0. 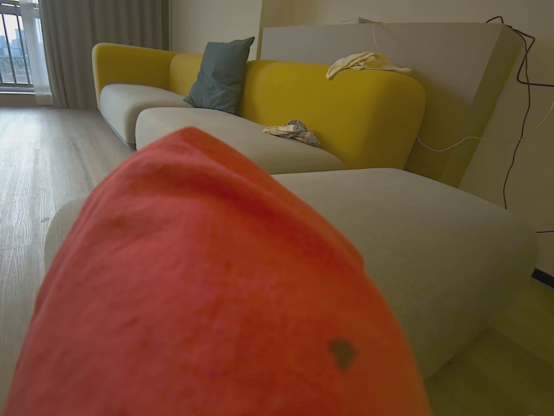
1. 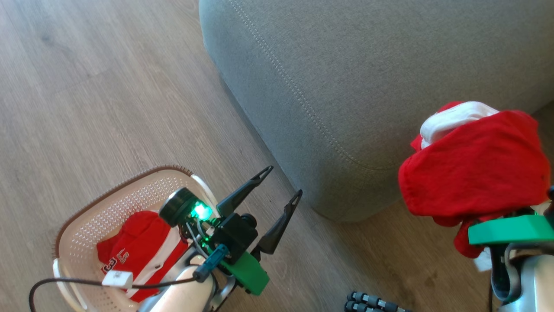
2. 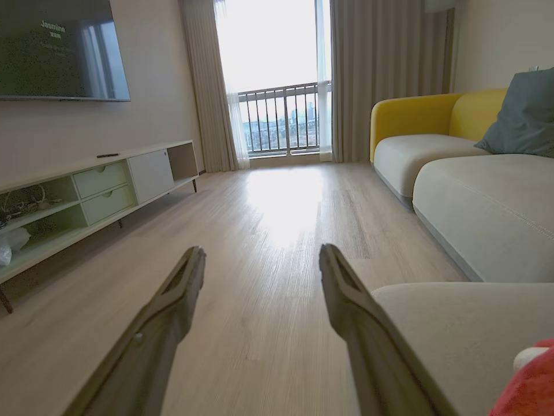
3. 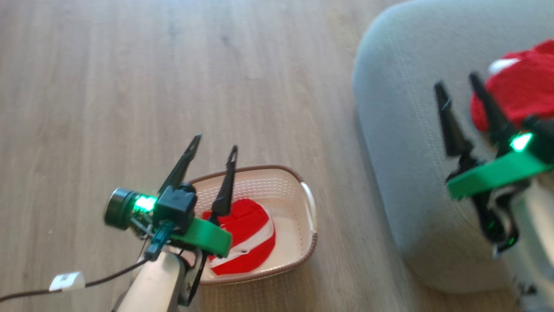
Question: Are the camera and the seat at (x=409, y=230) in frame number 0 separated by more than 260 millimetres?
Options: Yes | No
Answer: Yes

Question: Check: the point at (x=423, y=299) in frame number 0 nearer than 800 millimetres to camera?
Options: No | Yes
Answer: Yes

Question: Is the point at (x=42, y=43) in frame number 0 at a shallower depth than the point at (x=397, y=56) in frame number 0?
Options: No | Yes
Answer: No

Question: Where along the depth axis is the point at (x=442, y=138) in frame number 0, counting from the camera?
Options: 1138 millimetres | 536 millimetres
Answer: 1138 millimetres

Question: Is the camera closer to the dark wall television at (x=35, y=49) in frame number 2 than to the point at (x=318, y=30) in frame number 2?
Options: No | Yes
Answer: Yes

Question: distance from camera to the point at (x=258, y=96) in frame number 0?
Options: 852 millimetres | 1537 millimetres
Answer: 1537 millimetres

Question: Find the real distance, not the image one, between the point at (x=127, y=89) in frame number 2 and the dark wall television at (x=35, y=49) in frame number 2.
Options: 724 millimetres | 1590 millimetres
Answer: 724 millimetres

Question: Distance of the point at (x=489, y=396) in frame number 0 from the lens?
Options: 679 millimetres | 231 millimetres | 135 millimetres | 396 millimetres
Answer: 679 millimetres

